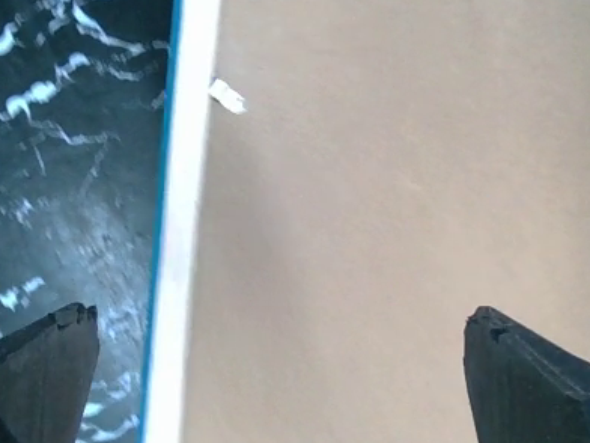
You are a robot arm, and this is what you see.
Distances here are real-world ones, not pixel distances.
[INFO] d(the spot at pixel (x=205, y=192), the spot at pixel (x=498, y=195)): 17.0 cm
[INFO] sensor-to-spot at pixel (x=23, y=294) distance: 37.3 cm
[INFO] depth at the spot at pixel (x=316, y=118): 35.3 cm
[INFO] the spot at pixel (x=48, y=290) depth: 37.5 cm
